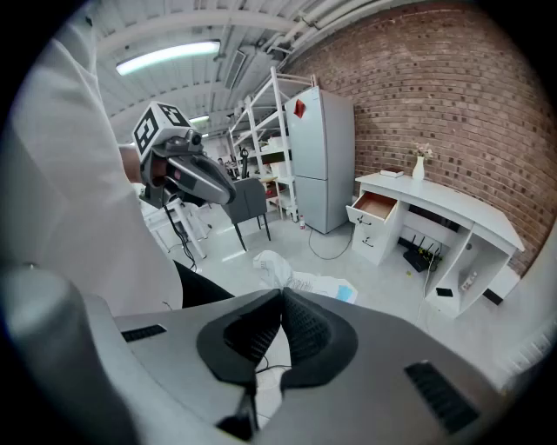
If I'm looking through this camera, how far away is point (284,189)? Answer in a sentence. The depth of point (284,189) is 284 cm.
What margin of depth does point (348,202) have over point (387,244)? Answer in a sentence. Point (348,202) is farther from the camera than point (387,244) by 73 cm.
Report the point-to-point distance between point (348,202) and the grey fridge @ (318,162). Answer in a sentence. Point (348,202) and the grey fridge @ (318,162) sit about 82 cm from each other.
is point (335,243) behind the grey fridge @ (318,162) depth-wise
Write 1 for yes and 0 for no. 1
What is the Euclidean distance between point (168,251) and point (387,244)? Answer in a sentence. In the real scene, point (168,251) and point (387,244) are separated by 323 cm, point to point.
